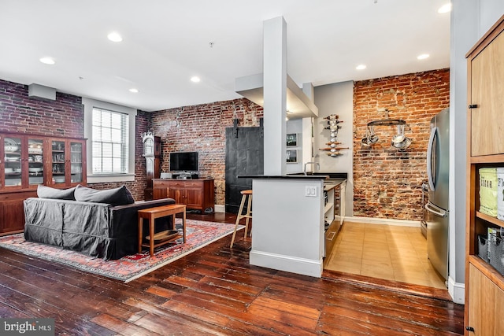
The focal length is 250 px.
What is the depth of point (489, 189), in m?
1.32
